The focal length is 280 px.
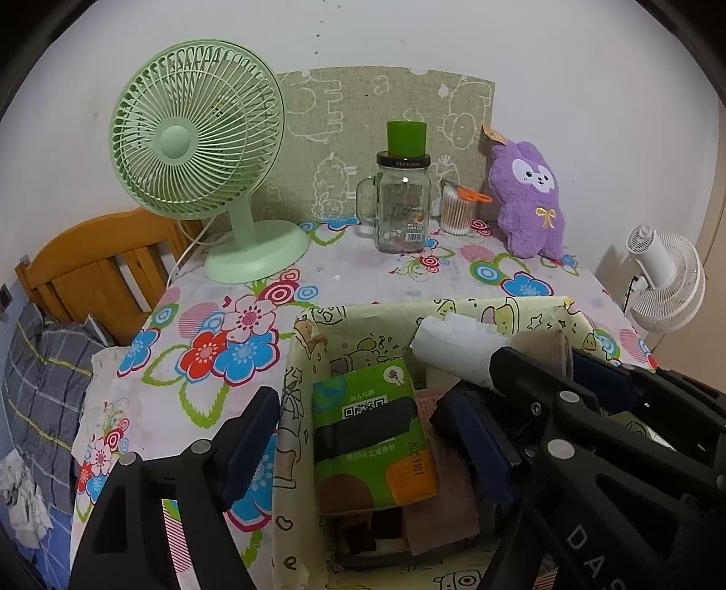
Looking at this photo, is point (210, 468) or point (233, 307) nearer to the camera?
point (210, 468)

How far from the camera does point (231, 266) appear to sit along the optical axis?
354 mm

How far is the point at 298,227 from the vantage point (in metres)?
0.433

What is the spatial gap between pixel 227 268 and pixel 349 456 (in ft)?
1.087

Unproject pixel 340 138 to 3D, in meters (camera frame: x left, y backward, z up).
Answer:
(0.042, -0.394, 0.297)

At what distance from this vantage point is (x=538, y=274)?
356 millimetres

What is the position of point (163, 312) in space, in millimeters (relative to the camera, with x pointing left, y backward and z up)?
(281, -313, 6)

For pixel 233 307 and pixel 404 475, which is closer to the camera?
pixel 404 475

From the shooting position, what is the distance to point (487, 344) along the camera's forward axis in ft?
0.408

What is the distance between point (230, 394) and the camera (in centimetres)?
22.8

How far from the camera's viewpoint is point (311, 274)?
1.185ft

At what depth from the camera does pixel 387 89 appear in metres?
0.337

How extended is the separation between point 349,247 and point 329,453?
33.7 centimetres

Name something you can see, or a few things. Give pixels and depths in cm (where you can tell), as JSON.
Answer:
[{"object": "cotton-swab holder", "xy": [455, 210], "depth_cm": 41.2}, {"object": "cartoon-print storage box", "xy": [300, 362], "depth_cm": 13.7}, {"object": "glass jar", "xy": [403, 203]}, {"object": "green tissue pack", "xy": [371, 435], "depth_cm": 11.8}, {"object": "purple plush toy", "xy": [528, 199], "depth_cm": 35.5}, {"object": "green desk fan", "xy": [199, 149], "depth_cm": 19.7}]

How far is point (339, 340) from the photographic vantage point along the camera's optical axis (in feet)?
0.556

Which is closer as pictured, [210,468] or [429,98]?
[210,468]

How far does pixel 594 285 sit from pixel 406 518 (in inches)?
17.69

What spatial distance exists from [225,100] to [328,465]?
0.295 meters
